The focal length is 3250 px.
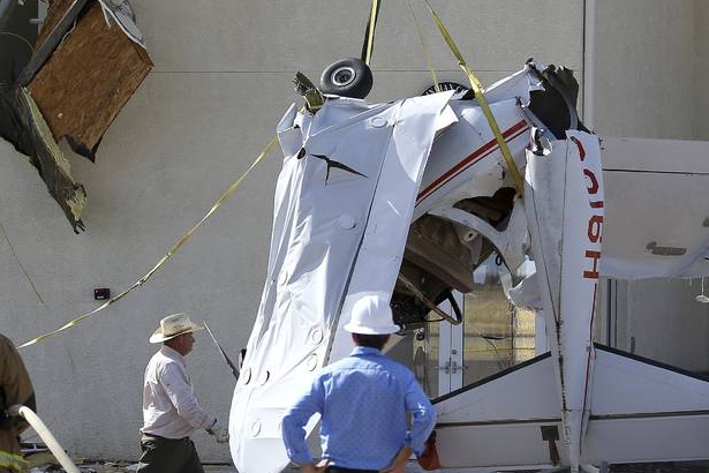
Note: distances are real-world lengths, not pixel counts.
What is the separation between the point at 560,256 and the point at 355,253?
1932 mm

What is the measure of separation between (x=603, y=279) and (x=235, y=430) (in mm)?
14350

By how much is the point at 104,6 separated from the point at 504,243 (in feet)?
33.7

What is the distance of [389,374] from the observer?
49.2 ft

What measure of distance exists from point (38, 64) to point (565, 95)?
35.1 feet

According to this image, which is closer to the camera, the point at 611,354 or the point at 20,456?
the point at 20,456

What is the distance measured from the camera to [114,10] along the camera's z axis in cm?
3365

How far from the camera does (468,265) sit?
25383mm

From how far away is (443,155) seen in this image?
23.4 meters

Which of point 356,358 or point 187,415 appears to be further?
point 187,415

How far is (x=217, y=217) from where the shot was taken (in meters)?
35.2

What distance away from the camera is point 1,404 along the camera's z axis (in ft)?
55.8

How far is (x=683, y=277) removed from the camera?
92.7 feet

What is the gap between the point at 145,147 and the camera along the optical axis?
3541 cm

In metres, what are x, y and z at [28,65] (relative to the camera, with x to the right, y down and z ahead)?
(-3.46, -1.82, 34.48)

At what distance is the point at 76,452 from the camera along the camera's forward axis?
116 feet

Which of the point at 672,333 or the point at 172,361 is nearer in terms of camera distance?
the point at 172,361

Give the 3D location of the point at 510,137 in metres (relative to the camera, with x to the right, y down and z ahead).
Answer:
(1.13, -0.72, 23.73)

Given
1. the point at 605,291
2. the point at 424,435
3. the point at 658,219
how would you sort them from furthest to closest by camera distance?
1. the point at 605,291
2. the point at 658,219
3. the point at 424,435

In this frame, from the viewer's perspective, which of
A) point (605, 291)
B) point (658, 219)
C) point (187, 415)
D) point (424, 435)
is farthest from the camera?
point (605, 291)

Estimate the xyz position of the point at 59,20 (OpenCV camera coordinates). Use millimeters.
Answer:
(-3087, -2261, 34017)

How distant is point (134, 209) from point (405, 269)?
420 inches

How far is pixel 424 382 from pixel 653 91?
553cm
